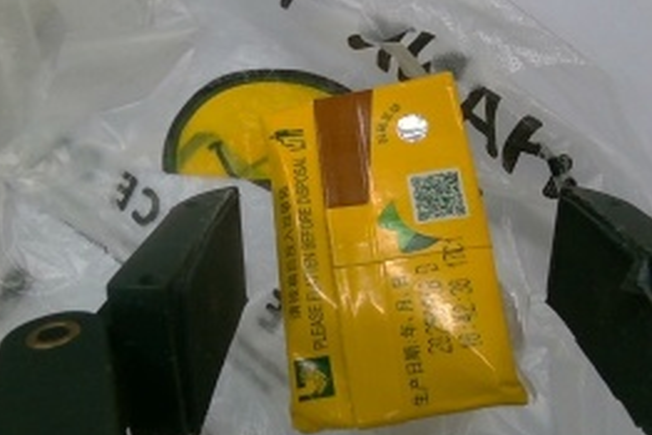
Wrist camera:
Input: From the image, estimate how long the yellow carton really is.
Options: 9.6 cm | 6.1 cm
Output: 6.1 cm
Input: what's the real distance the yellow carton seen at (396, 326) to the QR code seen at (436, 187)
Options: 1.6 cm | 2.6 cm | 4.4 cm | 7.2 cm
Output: 2.6 cm
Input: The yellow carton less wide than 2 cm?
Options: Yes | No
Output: No
